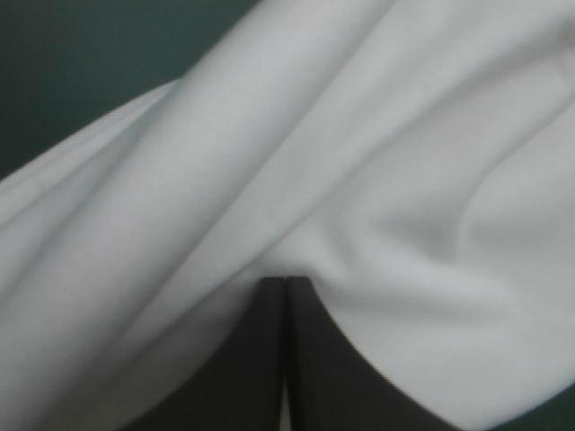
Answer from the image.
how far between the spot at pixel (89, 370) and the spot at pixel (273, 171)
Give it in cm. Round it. 6
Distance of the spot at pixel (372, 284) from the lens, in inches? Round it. 5
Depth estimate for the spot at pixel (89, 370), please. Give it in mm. 101
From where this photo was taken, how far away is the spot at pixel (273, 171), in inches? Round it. 4
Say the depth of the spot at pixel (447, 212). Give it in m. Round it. 0.12
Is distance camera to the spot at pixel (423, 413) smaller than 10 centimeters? yes
